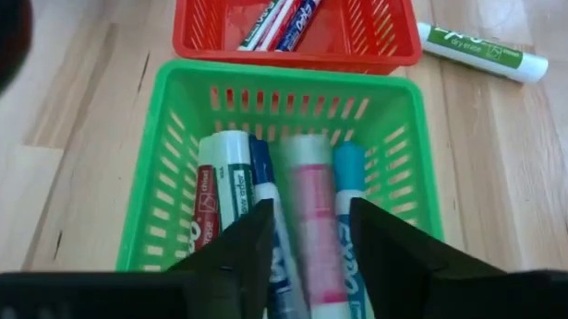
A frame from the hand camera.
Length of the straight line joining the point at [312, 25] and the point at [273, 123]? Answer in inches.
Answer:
4
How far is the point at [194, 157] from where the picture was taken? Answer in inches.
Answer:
6
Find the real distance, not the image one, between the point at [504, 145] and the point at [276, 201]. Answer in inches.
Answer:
6
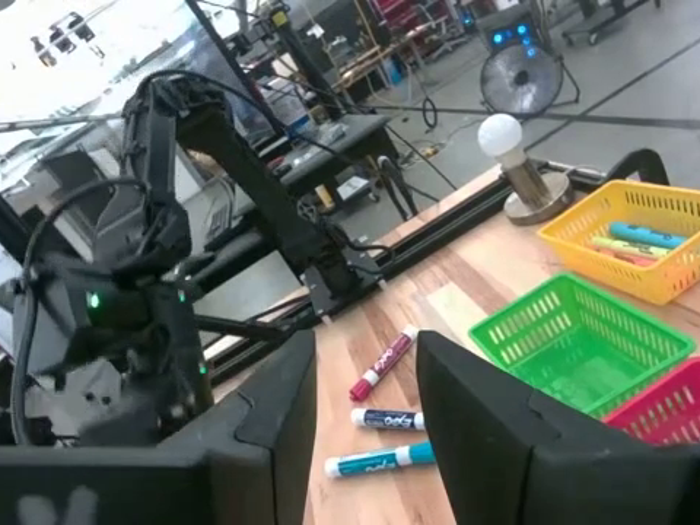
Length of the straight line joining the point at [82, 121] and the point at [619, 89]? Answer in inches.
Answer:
160
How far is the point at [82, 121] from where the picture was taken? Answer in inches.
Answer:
152
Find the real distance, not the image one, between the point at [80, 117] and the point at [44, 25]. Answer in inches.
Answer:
29
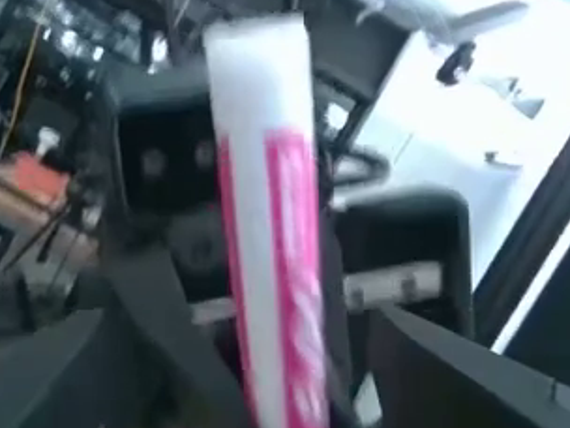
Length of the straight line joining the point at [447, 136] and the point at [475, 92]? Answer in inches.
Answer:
14
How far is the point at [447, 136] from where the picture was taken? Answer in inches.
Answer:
176
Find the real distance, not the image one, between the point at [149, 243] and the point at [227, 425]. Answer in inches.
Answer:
3
